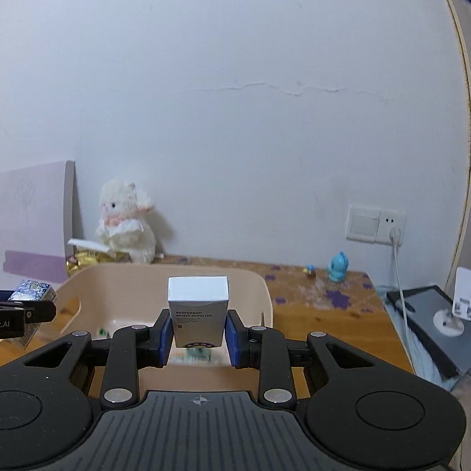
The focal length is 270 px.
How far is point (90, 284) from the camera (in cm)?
44.5
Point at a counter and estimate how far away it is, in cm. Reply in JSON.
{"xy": [310, 308], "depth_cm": 52.0}
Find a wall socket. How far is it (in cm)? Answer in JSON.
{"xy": [375, 225], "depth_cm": 60.4}
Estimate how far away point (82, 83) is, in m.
0.66
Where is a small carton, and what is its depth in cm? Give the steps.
Position in the image: (198, 308)
Opposite edges: (170, 312), (226, 311)
Apparent size = √((226 − 170)² + (312 − 311)²) = 56 px
Actual size ≈ 2.7 cm
Depth = focal length × actual size ÷ apparent size = 270 × 2.7 ÷ 56 = 13.0 cm
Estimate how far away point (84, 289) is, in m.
0.43
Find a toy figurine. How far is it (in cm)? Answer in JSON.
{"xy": [338, 266], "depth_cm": 59.8}
